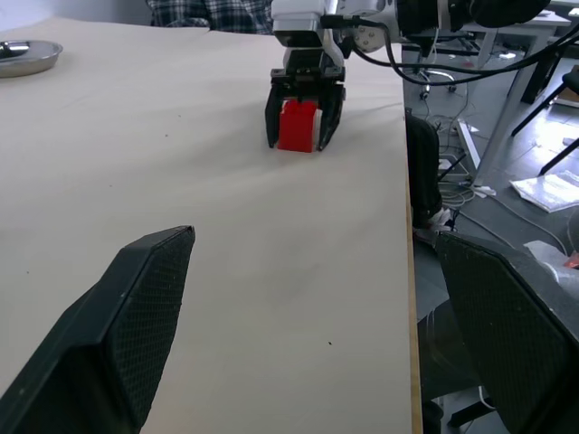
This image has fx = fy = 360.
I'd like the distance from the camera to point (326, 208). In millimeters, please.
276 millimeters
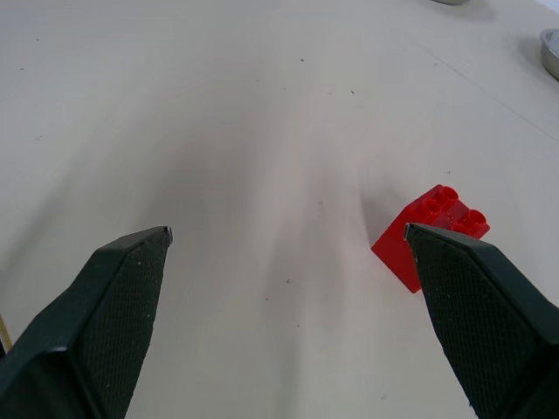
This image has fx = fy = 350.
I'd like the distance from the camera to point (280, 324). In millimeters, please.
154 millimeters
